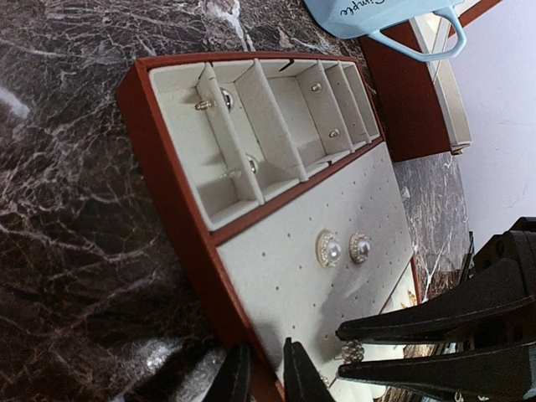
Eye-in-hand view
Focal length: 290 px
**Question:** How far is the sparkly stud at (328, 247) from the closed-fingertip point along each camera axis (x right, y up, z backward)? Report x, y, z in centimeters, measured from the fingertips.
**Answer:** (2.6, 3.5, -2.4)

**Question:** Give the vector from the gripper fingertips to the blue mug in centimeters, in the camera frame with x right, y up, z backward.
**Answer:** (6.0, 18.6, -7.9)

